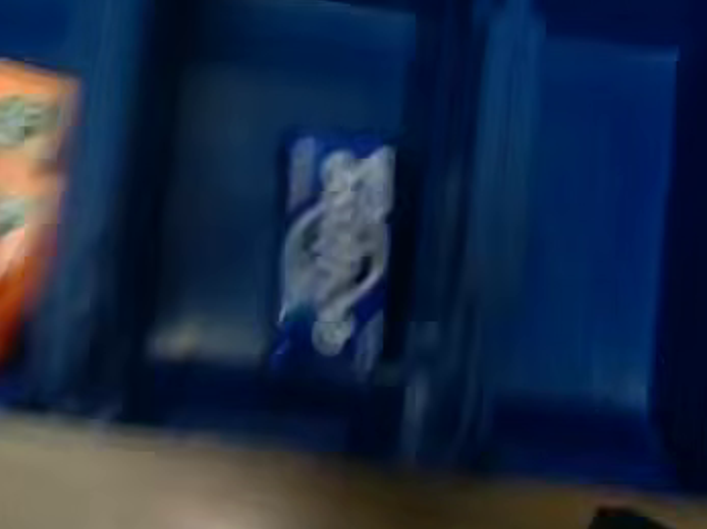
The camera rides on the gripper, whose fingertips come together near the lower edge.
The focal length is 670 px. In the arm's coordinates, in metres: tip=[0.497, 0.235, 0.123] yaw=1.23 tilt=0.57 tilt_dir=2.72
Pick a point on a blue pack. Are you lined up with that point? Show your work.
Blue pack: pixel (337, 237)
Where the gripper would land: (265, 426)
Offset right in the picture: about 0.021 m
Offset up in the picture: about 0.060 m
Picture right, in the arm's axes = (cos(yaw), sin(yaw)) = (cos(1.23), sin(1.23)) = (0.334, 0.942)
Picture up, in the arm's axes = (-sin(yaw), cos(yaw)) = (-0.942, 0.334)
Move = offset right * picture right + offset up * picture up = 0.021 * (0.334, 0.942) + 0.060 * (-0.942, 0.334) = (-0.050, 0.040) m
Goal = tip + move = (0.497, 0.235) + (-0.050, 0.040) = (0.447, 0.275) m
Length of the move = sqrt((-0.050)^2 + 0.040^2) = 0.064 m
Lined up (within 0.02 m)? 0.064 >= 0.02, so no
